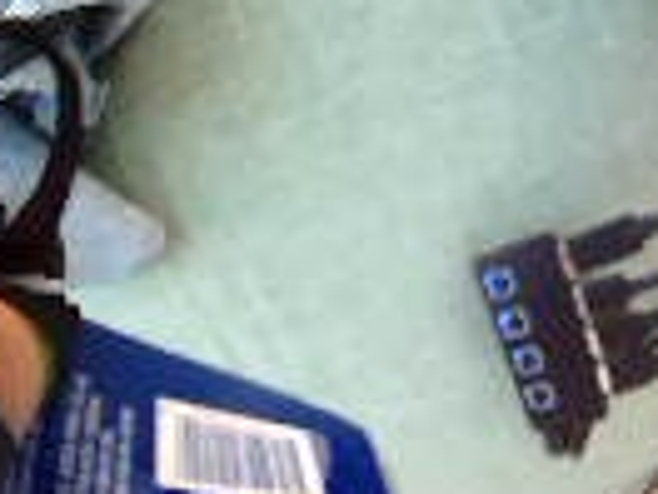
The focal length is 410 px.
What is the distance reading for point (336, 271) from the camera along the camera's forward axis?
0.182 metres

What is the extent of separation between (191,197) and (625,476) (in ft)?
1.010

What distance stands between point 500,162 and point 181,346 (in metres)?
0.180

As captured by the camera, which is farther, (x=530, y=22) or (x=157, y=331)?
(x=157, y=331)

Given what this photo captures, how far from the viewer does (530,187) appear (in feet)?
0.521

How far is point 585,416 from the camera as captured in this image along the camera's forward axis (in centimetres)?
14.1

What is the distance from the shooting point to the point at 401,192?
16.9cm

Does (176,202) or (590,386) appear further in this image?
(176,202)

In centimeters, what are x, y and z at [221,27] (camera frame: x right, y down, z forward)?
(-5.0, -9.7, 16.3)

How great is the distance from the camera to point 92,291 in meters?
0.205

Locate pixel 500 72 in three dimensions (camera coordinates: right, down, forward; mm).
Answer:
(70, -73, 150)

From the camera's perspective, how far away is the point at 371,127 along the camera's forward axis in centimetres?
16.5

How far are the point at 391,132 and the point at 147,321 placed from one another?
156 mm

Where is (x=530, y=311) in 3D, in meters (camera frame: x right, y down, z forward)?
(0.080, 0.026, 0.148)

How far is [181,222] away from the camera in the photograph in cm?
18.8

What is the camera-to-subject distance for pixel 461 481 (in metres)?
0.204

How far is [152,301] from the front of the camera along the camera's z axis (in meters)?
0.200

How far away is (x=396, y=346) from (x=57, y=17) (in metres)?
0.210

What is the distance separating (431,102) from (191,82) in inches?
4.21

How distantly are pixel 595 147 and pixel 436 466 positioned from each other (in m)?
0.186
